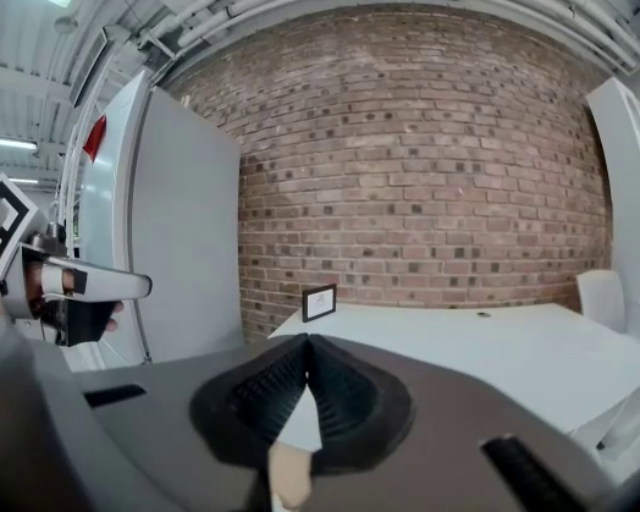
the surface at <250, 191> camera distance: 859 millimeters.
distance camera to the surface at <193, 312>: 574 millimeters.
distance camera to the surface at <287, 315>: 884 millimeters.
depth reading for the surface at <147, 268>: 397 millimeters.
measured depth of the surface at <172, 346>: 472 millimeters.
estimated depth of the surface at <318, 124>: 740 millimeters.
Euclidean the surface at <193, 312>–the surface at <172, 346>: 141 millimeters.
